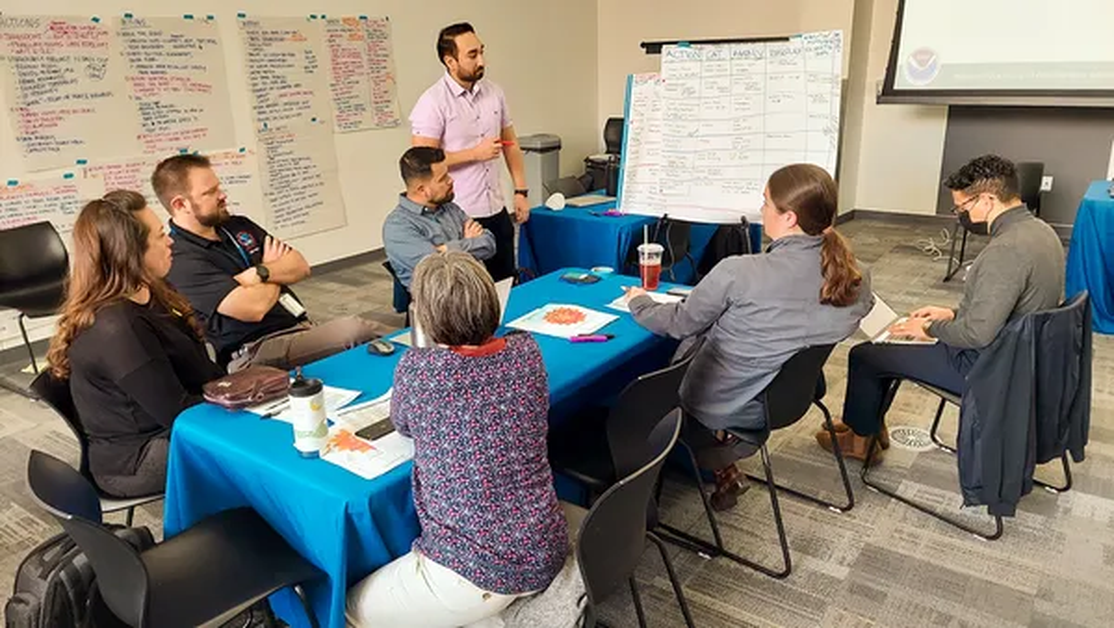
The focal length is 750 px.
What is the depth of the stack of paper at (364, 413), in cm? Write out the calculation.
Edge pixels: (329, 418), (391, 392)
Real span ≈ 14.8 cm
Span in the image = √((391 − 329)² + (418 − 392)²) = 67 px
Depth = focal length × real span ÷ span in the image = 750 × 14.8 ÷ 67 = 165.7 cm
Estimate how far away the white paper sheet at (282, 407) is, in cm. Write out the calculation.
Edge pixels: (262, 417), (360, 392)
Real span ≈ 22.8 cm
Span in the image = √((360 − 262)² + (417 − 392)²) = 101 px
Depth = focal length × real span ÷ span in the image = 750 × 22.8 ÷ 101 = 169.3 cm
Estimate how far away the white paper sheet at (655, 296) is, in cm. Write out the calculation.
Edge pixels: (608, 308), (674, 295)
Real span ≈ 21.4 cm
Span in the image = √((674 − 608)² + (308 − 295)²) = 67 px
Depth = focal length × real span ÷ span in the image = 750 × 21.4 ÷ 67 = 239.6 cm
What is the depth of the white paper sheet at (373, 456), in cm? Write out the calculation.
Edge pixels: (324, 450), (411, 458)
Real span ≈ 17.2 cm
Span in the image = √((411 − 324)² + (458 − 450)²) = 87 px
Depth = focal length × real span ÷ span in the image = 750 × 17.2 ÷ 87 = 148.3 cm
